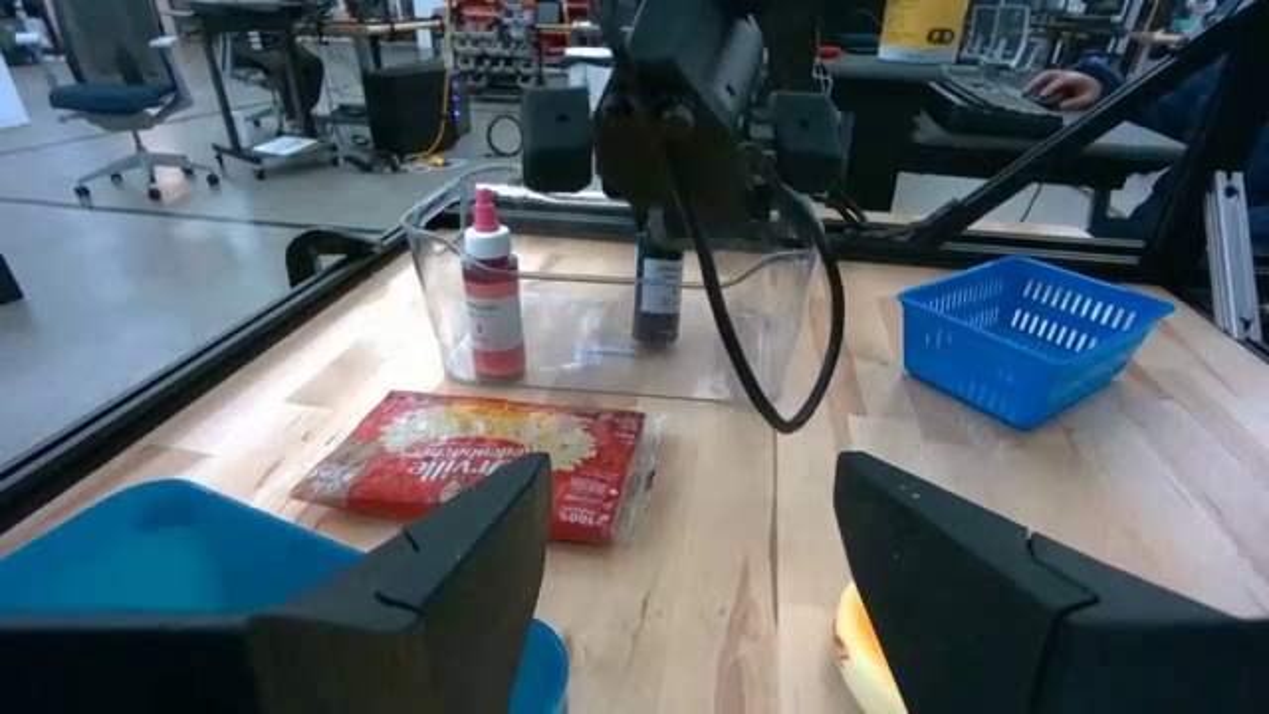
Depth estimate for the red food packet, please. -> 0.333 meters
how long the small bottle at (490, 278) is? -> 0.117 meters
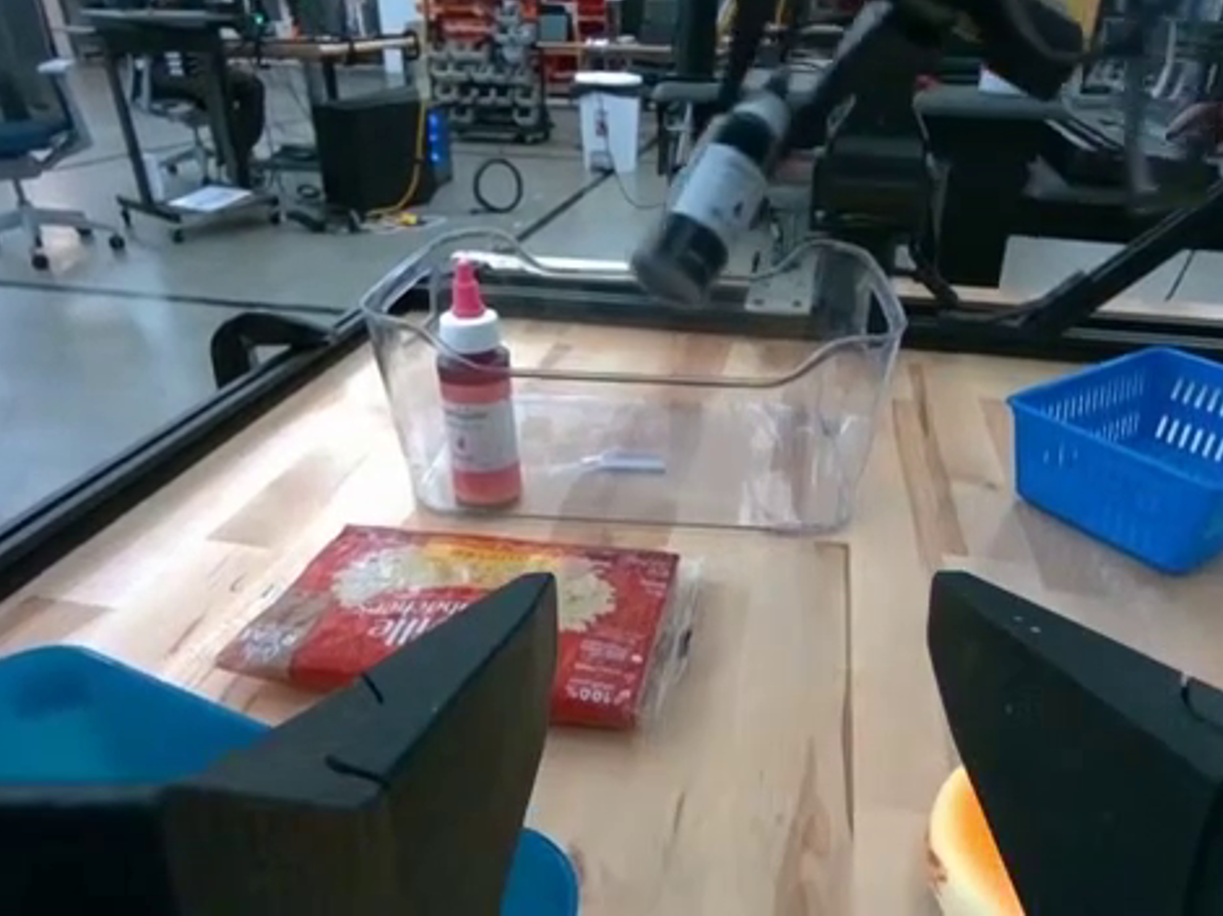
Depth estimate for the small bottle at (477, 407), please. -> 0.389 meters
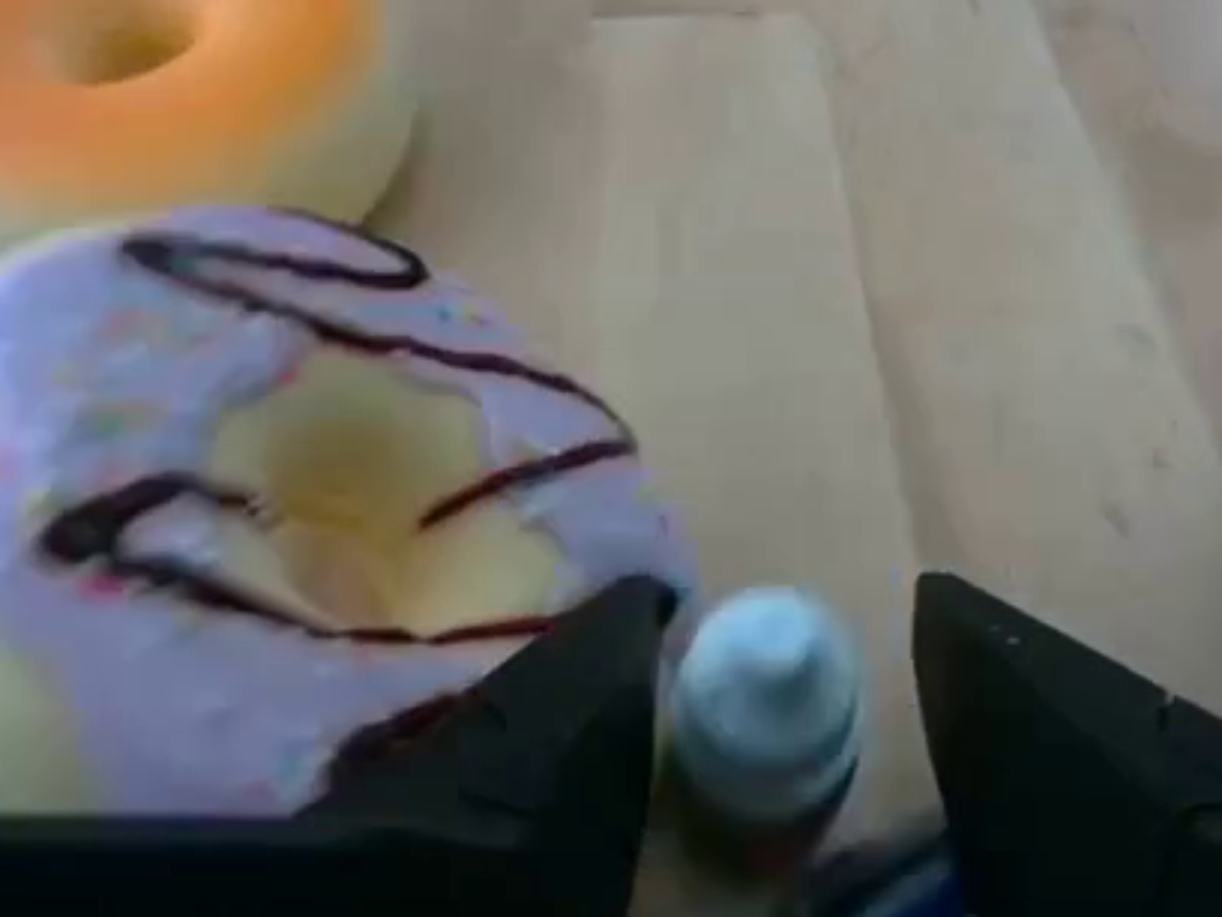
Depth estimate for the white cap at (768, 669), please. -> 0.091 meters
